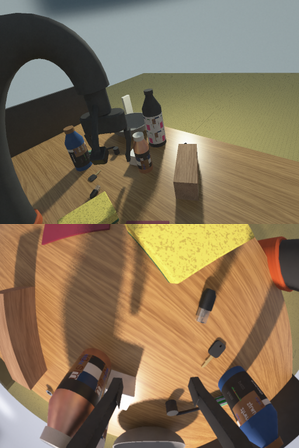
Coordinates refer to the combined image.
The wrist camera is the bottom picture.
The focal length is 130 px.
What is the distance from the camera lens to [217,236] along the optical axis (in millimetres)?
73

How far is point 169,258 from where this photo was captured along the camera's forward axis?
0.084 metres

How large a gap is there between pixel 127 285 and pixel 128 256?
31mm

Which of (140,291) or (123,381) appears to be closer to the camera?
(140,291)

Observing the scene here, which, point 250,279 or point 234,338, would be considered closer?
point 250,279

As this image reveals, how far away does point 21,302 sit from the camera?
0.092 m

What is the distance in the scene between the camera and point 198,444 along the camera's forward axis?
13.91 inches

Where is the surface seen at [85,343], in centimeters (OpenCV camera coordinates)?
(-8.1, 0.9, 14.6)

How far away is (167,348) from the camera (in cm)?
15.1

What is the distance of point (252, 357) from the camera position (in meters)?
0.167

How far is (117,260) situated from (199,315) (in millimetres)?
103

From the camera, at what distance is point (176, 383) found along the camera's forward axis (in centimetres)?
17.8

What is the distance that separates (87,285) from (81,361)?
8.3 cm

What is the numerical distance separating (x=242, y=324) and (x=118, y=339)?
0.543 feet

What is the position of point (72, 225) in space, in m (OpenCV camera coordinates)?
(-0.085, -0.122, 0.081)

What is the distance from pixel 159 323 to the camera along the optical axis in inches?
5.43

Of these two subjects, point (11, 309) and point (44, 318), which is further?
point (44, 318)
